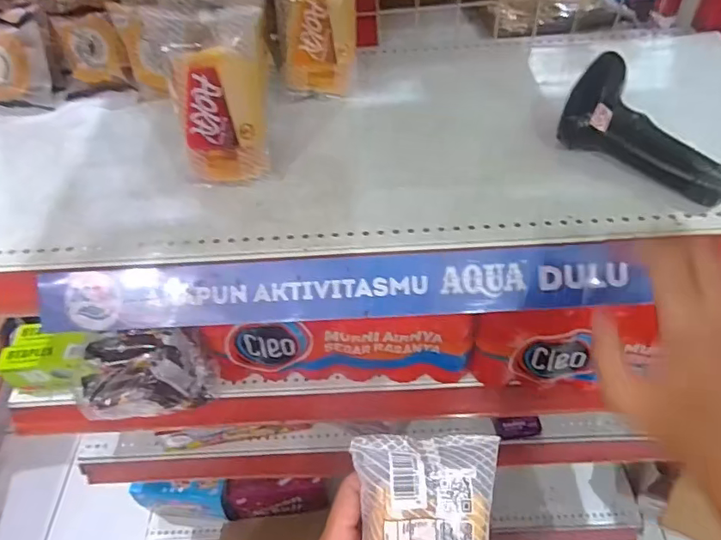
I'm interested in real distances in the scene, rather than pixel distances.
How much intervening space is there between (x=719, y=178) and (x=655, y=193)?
4.7cm

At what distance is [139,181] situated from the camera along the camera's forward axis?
19.72 inches

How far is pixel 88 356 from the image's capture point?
52.5 centimetres

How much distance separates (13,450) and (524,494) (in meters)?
1.111

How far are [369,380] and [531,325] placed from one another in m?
0.204

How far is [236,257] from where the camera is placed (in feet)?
1.414

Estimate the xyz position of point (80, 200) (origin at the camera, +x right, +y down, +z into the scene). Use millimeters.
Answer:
(-261, -65, 485)

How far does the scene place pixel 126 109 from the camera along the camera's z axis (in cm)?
58.8

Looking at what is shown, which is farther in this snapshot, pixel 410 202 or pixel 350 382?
pixel 350 382

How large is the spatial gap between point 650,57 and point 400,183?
36.5 cm

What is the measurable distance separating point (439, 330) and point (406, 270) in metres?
0.144

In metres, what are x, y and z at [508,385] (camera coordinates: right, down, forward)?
(0.172, 0.135, 0.608)

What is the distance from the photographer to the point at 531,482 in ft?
3.072

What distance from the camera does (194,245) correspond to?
0.434 meters

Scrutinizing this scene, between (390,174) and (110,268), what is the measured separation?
0.836 feet

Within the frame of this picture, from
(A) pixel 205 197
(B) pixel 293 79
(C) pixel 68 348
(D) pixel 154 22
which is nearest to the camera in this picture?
(D) pixel 154 22

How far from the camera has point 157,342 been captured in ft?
1.723

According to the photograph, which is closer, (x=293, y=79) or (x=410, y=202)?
(x=410, y=202)

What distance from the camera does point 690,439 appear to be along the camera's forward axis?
27.1 cm

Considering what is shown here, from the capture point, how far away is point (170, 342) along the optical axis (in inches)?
21.01

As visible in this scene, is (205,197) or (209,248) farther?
(205,197)

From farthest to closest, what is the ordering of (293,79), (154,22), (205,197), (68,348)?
(68,348) → (293,79) → (205,197) → (154,22)

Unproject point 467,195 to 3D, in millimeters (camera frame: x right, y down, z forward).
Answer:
(94, -65, 459)
